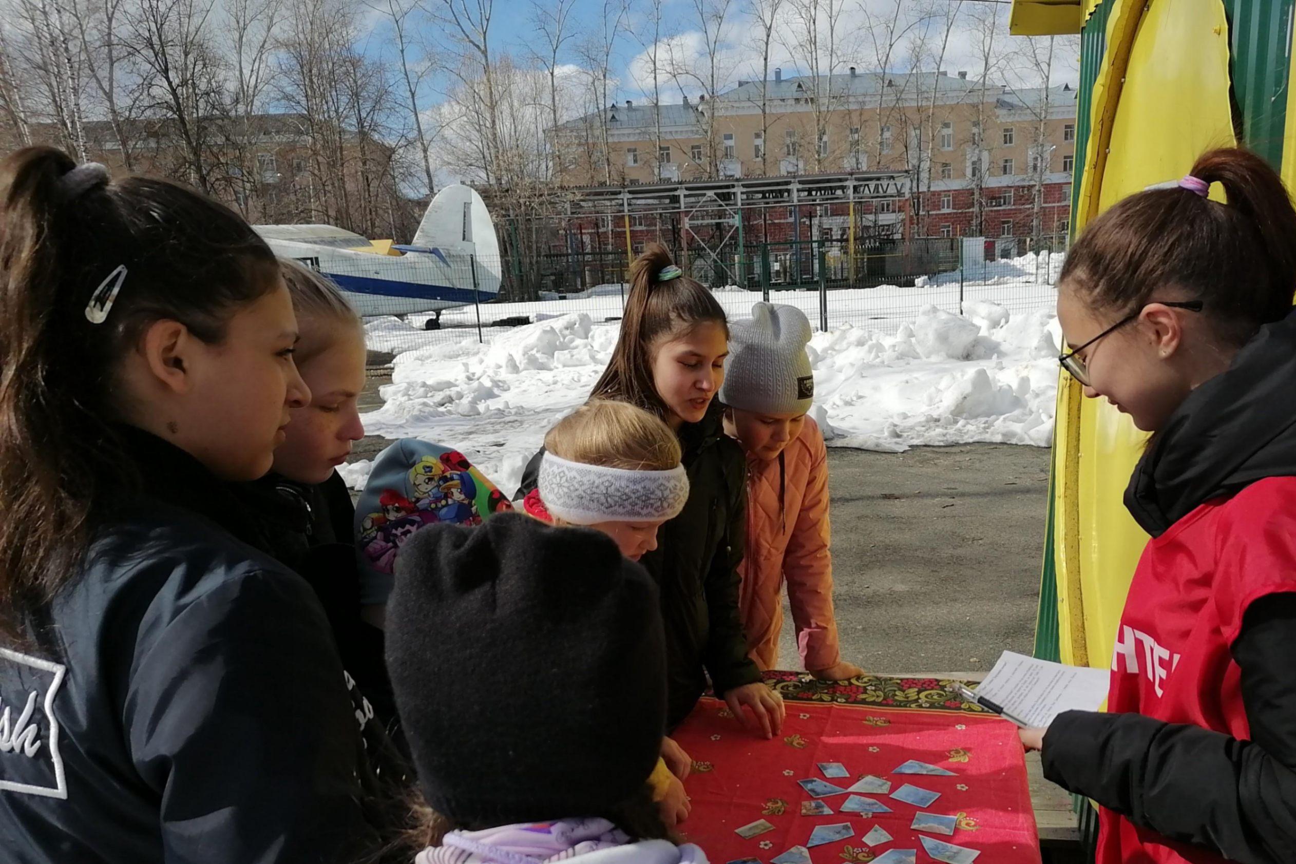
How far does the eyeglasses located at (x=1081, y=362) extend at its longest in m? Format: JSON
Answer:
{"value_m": 0.15}
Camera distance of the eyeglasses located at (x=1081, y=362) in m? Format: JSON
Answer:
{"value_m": 1.31}
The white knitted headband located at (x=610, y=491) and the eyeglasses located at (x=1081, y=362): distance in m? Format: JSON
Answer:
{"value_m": 0.49}
